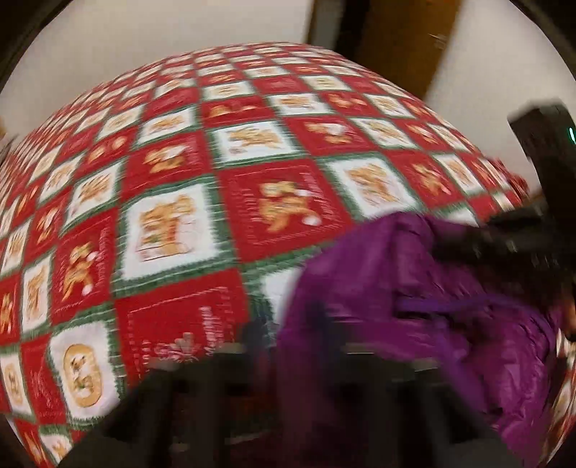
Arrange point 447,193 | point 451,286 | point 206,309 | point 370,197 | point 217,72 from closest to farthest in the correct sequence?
point 206,309, point 451,286, point 370,197, point 447,193, point 217,72

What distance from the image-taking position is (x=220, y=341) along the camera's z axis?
0.120 m

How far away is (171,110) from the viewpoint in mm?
251

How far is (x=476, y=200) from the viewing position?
0.744 ft

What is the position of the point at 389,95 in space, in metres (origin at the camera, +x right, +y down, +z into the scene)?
(0.215, -0.329, 0.359)

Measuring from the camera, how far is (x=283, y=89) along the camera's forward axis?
30.6 centimetres

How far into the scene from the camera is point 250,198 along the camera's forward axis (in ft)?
0.573

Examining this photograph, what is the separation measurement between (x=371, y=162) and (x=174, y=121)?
0.258 metres

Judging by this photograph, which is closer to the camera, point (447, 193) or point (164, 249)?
point (164, 249)

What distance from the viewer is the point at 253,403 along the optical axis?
10.2 centimetres

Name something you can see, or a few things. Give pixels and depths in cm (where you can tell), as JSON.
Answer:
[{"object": "brown door", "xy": [407, 40]}, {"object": "purple puffer jacket", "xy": [414, 310], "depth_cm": 13.9}]

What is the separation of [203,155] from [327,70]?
0.418 metres

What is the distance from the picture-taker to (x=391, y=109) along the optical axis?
320 millimetres

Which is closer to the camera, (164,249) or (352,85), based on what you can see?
(164,249)

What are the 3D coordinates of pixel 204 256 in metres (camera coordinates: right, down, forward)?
(-0.059, 0.006, 0.144)

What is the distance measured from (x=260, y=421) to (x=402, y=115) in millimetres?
466

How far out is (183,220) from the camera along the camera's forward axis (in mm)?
156

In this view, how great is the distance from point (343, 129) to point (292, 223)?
0.570 feet
